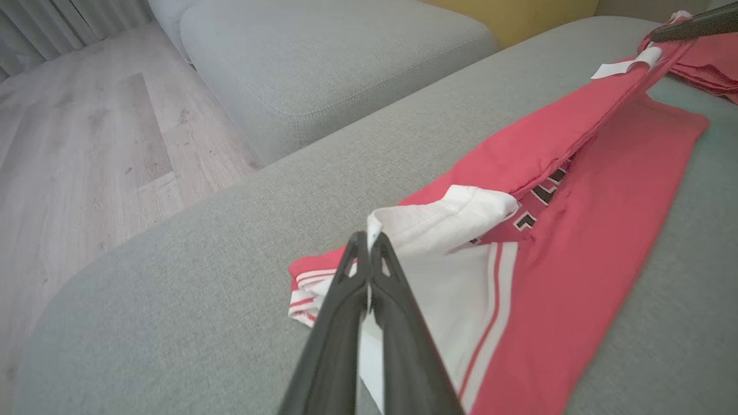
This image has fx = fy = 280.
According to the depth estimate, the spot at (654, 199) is 0.228 m from the camera.
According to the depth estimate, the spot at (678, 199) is 0.232 m from the camera.
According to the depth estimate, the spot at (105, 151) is 1.133 m from the camera.
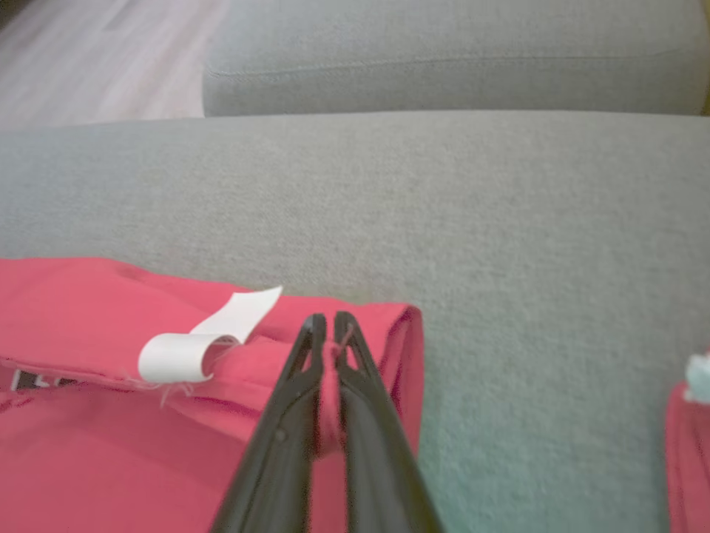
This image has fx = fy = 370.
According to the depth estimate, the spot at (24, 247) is 0.252 m from the camera.
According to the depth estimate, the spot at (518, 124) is 0.269 m from the camera.
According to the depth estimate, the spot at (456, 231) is 0.208 m from the camera.
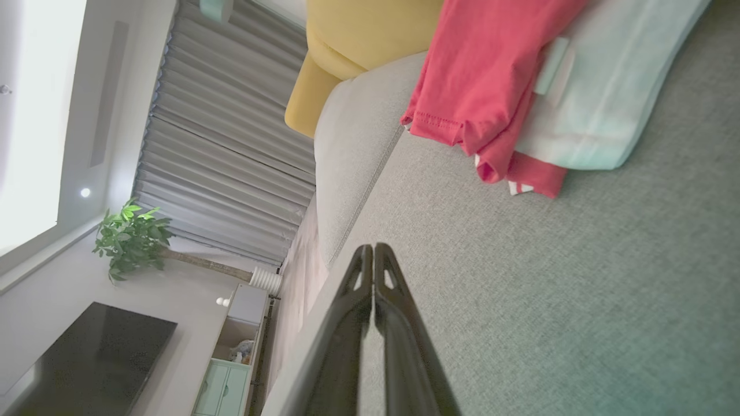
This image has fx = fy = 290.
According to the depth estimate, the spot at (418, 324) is 0.069 m from the camera.
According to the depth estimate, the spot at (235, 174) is 3.636 m from the camera.
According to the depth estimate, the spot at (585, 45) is 0.125 m from the camera.
